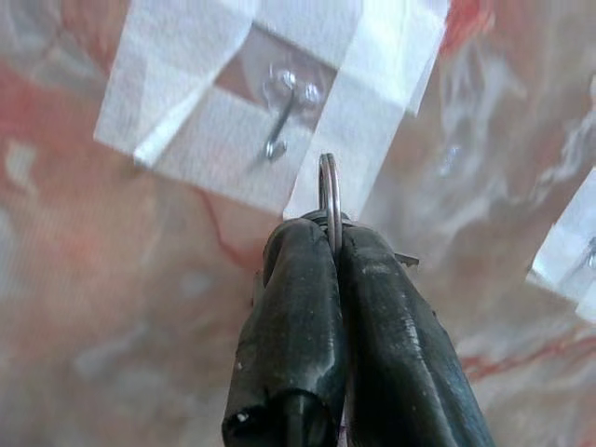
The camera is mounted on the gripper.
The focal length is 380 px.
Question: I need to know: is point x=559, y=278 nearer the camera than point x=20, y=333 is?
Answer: nope

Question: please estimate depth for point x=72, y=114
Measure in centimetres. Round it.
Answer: About 11 cm from the camera.

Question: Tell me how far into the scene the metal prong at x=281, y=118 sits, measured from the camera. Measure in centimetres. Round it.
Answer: 13 cm or so.

